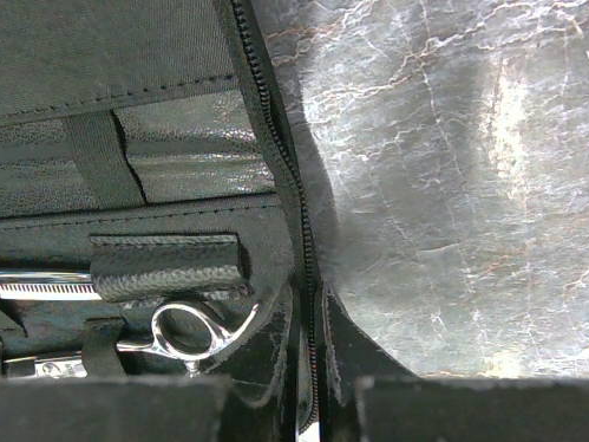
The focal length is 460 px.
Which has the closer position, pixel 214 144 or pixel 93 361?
pixel 214 144

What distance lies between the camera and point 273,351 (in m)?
0.090

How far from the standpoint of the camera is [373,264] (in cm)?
14.4

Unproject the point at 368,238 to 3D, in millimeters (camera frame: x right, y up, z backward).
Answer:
(23, -5, -141)

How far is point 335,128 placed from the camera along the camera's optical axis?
12.9 centimetres

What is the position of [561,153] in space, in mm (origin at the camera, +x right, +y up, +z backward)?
(69, 18, -116)

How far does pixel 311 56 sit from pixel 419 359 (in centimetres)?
10.4

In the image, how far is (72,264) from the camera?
167mm

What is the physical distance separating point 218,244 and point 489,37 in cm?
9.6

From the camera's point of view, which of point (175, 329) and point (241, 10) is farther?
point (175, 329)

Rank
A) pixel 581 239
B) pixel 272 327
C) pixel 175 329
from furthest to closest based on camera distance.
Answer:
pixel 175 329
pixel 581 239
pixel 272 327

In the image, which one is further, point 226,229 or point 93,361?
point 93,361

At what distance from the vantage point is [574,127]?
11.3 centimetres

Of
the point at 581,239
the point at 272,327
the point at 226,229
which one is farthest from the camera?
the point at 226,229

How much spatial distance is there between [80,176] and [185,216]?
0.118ft

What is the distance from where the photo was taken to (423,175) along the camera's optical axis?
0.128 metres

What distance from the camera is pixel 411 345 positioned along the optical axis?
0.504ft

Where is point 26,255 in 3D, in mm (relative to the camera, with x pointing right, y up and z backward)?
(-97, -13, -170)

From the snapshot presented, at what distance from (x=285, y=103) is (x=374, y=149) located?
28 mm

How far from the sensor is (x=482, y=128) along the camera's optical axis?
11.9 cm

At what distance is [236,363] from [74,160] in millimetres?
94

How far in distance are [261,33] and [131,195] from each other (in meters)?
0.065

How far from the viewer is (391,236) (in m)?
0.139
